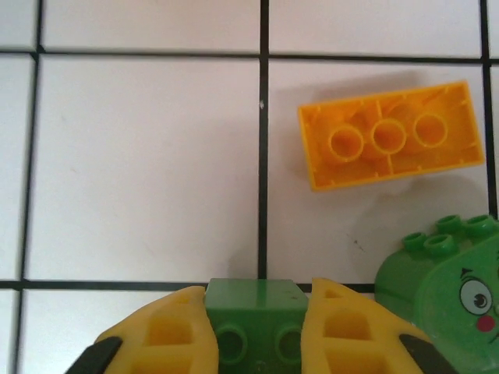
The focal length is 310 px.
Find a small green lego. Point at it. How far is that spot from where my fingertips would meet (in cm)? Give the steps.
Where the fingertips would meet: at (256, 303), depth: about 9.3 cm
Small green lego: at (253, 327), depth: about 6.8 cm
Ahead = object depth - fingertip depth = 6.8 - 9.3 = -2.5 cm
Right of the fingertips: about -0.1 cm
Down from the fingertips: about -0.4 cm
Straight-line distance = sqrt(ahead^2 + right^2 + down^2) = sqrt((-2.5)^2 + (-0.1)^2 + (-0.4)^2) = 2.5 cm
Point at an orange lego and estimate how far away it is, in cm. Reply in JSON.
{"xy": [390, 144], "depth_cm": 11.5}
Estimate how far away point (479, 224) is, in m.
0.104
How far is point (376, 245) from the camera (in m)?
0.130
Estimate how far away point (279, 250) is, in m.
0.129
